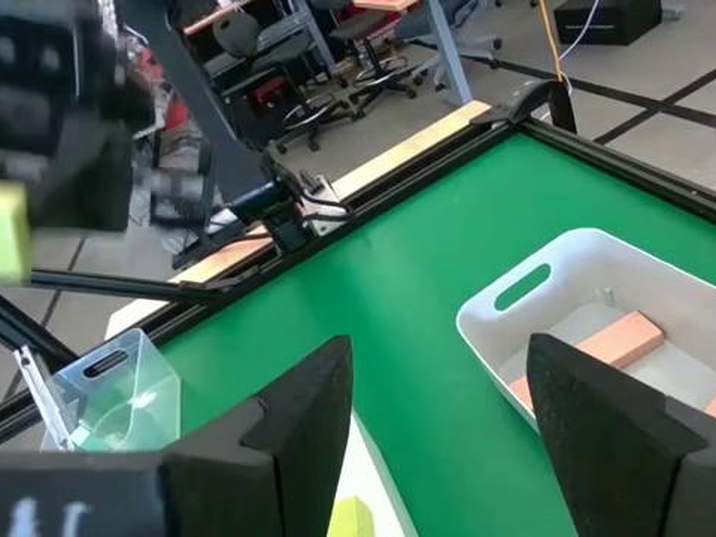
Question: Is the surface at (69, 178) less than 480 millimeters out from the lens? Format: JSON
Answer: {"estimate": true}

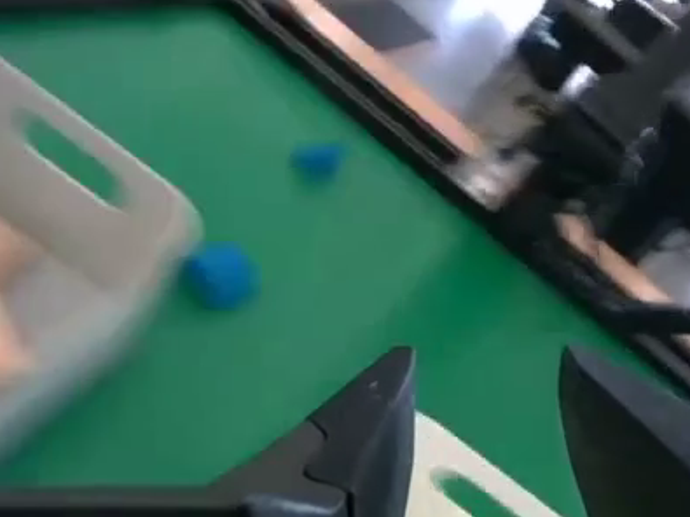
Question: Is the surface at (7, 96) less than 100 millimeters out from the lens? Format: JSON
Answer: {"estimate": false}

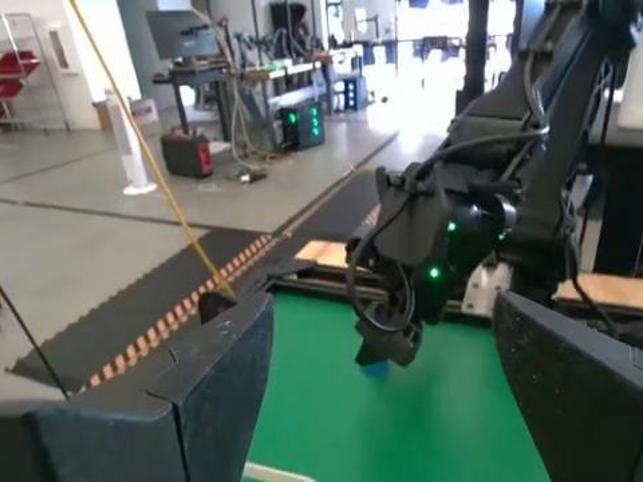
Question: Is the surface at (265, 119) less than 2000 millimeters out from the lens? Format: JSON
Answer: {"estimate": false}

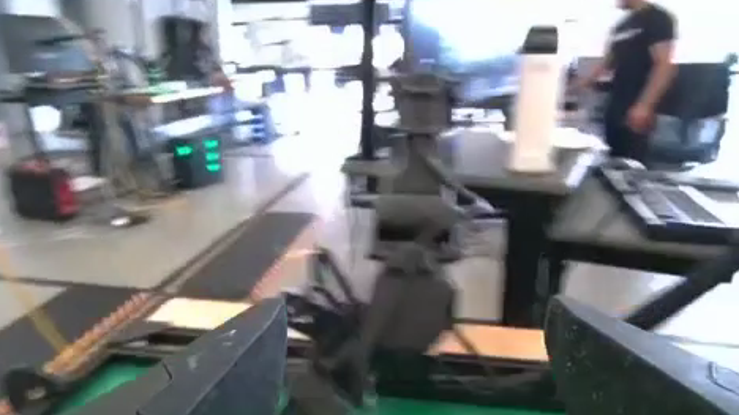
Question: Is the surface at (89, 322) less than 1100 millimeters out from the lens? Format: JSON
Answer: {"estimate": false}

